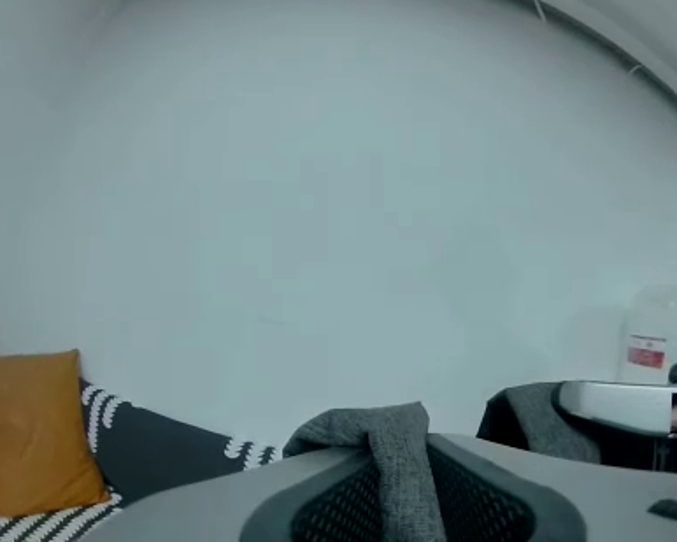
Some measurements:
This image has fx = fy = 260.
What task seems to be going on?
The gripper seems to be picking up or handling a piece of grey cloth.

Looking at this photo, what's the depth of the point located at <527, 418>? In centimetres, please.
11.9

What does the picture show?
A gripper holds a piece of grey fabric in front of a plain pale wall, with an orange-brown cushion and dark, white-patterned fabric at the left and a whitish container with a red label at the right.

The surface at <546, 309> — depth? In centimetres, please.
69.3

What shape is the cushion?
It looks roughly square, though it is cut off by the photo's left edge.

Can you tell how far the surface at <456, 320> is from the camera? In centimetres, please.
72.1

